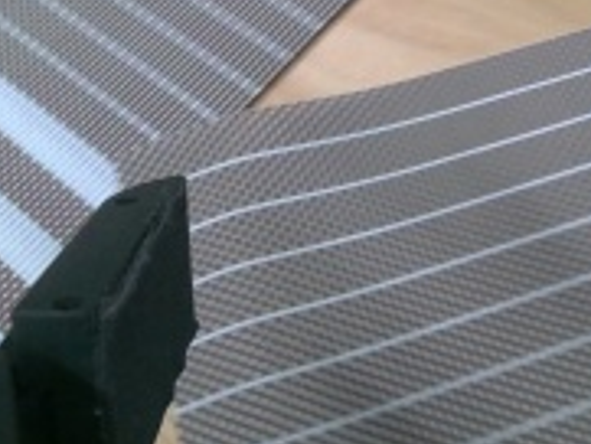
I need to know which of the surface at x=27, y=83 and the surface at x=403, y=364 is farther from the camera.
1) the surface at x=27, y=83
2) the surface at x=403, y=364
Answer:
1)
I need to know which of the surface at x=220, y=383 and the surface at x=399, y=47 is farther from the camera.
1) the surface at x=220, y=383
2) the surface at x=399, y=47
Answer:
2)
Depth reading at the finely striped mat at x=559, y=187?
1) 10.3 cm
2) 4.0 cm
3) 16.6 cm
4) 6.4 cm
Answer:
3)
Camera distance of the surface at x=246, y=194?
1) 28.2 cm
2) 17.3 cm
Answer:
2)
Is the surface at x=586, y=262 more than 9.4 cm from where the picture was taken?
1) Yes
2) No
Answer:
1)
